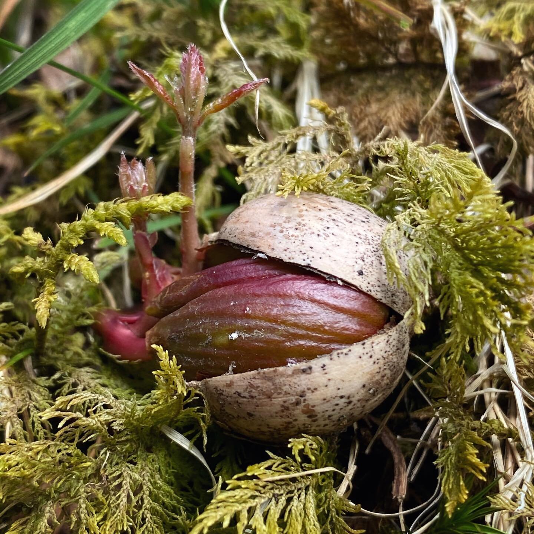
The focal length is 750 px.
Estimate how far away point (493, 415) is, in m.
0.06
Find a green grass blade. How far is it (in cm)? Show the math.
Pixel: (82, 133)
Edges: (25, 172), (128, 108)
Size in the image = √((128 - 25)² + (172 - 108)²) = 121 px
Actual size ≈ 1.2 cm
Depth = focal length × actual size / size in the image = 750 × 1.2 / 121 = 7.4 cm
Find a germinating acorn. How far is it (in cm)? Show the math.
Pixel: (289, 319)
Edges: (212, 413), (377, 217)
Size in the image = √((377 - 212)² + (413 - 217)²) = 256 px
Actual size ≈ 2.0 cm
Depth = focal length × actual size / size in the image = 750 × 2.0 / 256 = 5.9 cm
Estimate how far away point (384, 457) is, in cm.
6.4
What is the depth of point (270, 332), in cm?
5.7
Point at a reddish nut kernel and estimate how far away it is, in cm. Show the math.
Pixel: (259, 318)
Edges: (148, 333), (388, 309)
Size in the image = √((388 - 148)² + (333 - 309)²) = 241 px
Actual size ≈ 1.9 cm
Depth = focal length × actual size / size in the image = 750 × 1.9 / 241 = 5.9 cm
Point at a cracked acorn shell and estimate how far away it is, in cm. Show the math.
Pixel: (337, 370)
Edges: (301, 432), (327, 197)
Size in the image = √((327 - 301)² + (432 - 197)²) = 236 px
Actual size ≈ 1.8 cm
Depth = focal length × actual size / size in the image = 750 × 1.8 / 236 = 5.7 cm
